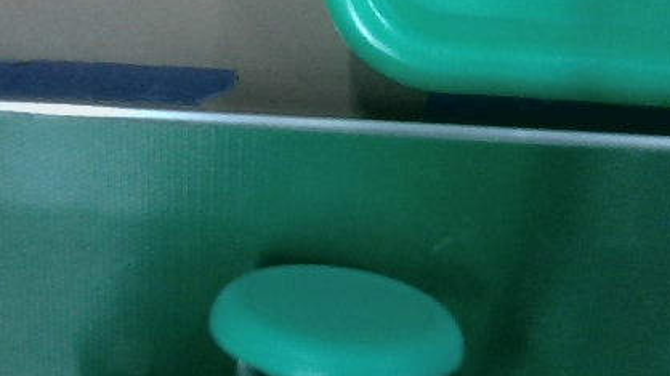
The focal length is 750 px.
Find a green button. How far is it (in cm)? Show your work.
Pixel: (339, 335)
Opposite edges: (212, 333), (460, 333)
Size in the image = 460 - 212 = 248 px
Real size ~ 4.1 cm
Depth = focal length * real size / size in the image = 750 * 4.1 / 248 = 12.4 cm
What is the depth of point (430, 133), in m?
0.13
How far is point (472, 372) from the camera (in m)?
0.14
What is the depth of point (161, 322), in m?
0.13
